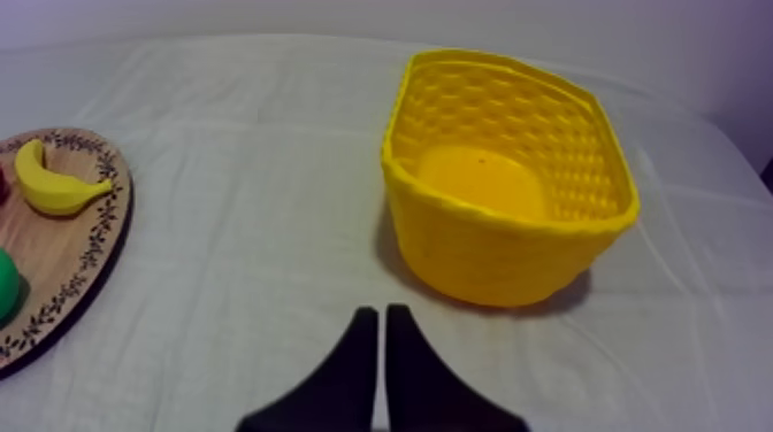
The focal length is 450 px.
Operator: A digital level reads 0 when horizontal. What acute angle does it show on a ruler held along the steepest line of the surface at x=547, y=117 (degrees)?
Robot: 81
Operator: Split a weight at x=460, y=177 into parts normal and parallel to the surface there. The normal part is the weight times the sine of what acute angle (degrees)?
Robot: 89
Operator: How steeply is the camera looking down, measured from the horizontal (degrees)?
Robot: 46
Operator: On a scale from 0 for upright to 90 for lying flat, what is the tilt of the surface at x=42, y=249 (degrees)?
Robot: 86
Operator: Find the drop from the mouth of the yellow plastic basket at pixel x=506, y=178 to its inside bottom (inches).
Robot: 3.9
